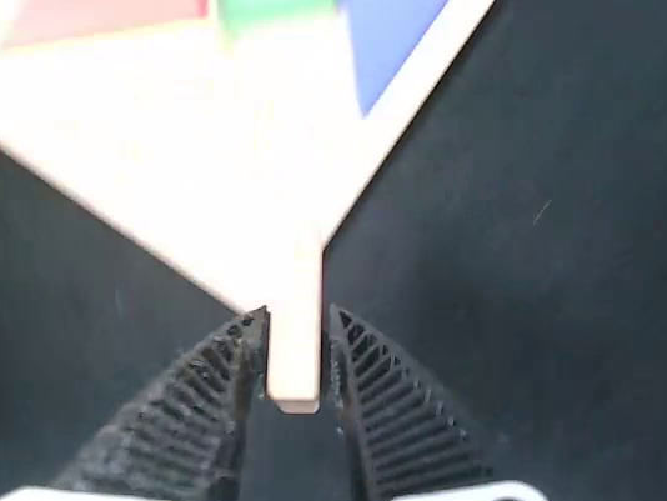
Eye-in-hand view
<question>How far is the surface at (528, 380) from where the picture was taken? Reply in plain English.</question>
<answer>The distance from the camera to the surface at (528, 380) is 192 mm.</answer>
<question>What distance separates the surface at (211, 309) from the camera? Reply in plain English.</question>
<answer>The surface at (211, 309) lies at roughly 182 mm from the camera.</answer>
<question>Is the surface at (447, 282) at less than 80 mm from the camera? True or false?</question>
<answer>false</answer>
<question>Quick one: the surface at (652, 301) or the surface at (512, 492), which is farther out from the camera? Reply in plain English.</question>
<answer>Comparing the surface at (512, 492) with the surface at (652, 301), the object at greater depth is the surface at (652, 301).</answer>
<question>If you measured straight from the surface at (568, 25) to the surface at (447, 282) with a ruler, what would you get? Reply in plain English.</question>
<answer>Straight-line distance, the surface at (568, 25) to the surface at (447, 282): 88 mm.</answer>
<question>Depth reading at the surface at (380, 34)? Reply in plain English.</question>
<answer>The picture puts the surface at (380, 34) at a depth of 171 mm.</answer>
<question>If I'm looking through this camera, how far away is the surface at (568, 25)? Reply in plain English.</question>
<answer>The z-distance from the camera to the surface at (568, 25) is 178 mm.</answer>
